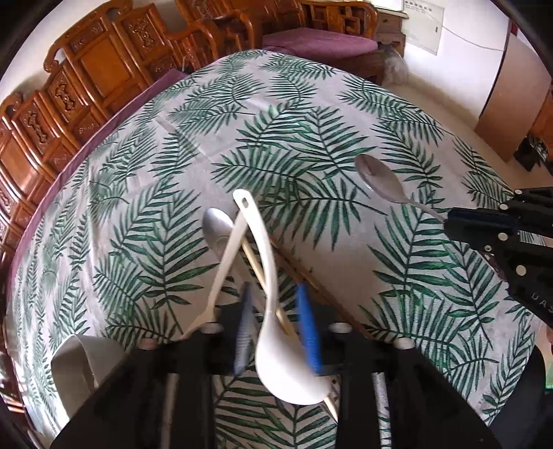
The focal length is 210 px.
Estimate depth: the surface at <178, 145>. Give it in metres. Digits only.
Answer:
0.254
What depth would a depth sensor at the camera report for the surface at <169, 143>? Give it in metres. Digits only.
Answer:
0.262
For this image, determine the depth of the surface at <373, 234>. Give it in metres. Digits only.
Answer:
0.166
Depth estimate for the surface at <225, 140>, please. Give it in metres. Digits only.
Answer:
0.240
